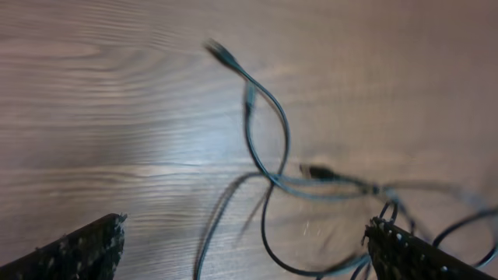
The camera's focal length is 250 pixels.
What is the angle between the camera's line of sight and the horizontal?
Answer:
69°
